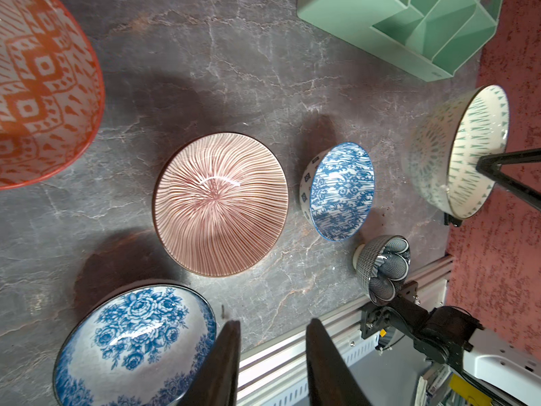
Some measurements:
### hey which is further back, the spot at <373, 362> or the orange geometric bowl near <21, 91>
the spot at <373, 362>

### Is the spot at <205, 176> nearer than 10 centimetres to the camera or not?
no

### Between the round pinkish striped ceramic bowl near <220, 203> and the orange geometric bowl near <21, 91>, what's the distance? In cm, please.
about 16.2 centimetres

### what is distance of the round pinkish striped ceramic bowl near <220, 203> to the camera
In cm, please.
about 23.3 centimetres

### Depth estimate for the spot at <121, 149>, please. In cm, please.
about 20.4 centimetres

